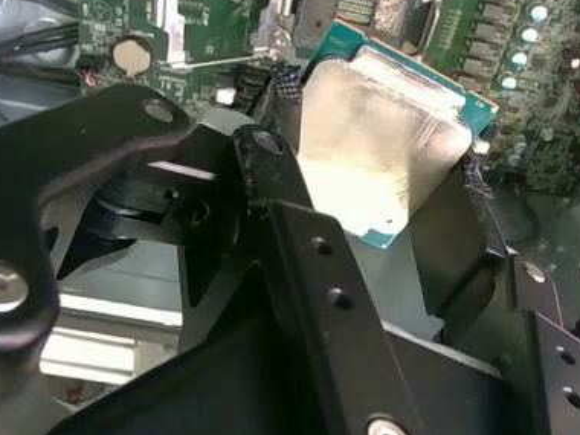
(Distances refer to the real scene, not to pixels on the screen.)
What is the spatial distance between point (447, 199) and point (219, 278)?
0.210ft

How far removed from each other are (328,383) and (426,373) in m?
0.022

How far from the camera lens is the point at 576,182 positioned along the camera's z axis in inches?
14.16

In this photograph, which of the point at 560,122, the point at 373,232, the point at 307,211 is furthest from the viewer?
the point at 560,122

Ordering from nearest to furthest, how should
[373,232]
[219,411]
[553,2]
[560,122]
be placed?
[219,411], [373,232], [553,2], [560,122]

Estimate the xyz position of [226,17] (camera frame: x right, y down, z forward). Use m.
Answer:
(-0.033, -0.106, 0.317)

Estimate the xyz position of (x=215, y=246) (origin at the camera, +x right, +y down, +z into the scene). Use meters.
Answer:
(-0.013, 0.005, 0.111)

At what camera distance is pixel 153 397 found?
0.066 metres

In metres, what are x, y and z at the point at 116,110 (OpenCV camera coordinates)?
(-0.028, -0.017, 0.099)

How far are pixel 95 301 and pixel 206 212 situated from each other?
147 mm

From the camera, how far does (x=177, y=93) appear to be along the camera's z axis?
1.143 ft

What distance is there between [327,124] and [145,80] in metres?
0.232

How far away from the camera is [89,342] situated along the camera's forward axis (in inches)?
10.12

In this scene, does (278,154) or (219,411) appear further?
(278,154)

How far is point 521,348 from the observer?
93mm

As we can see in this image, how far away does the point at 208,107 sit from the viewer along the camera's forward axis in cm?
34.4

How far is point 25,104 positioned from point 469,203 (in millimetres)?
296

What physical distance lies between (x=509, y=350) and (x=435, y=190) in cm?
5.9

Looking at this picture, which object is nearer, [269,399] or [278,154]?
[269,399]

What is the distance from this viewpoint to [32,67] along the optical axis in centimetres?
36.0

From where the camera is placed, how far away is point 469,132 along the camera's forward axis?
140 mm

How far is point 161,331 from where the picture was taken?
0.249 meters

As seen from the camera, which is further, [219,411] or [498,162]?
[498,162]
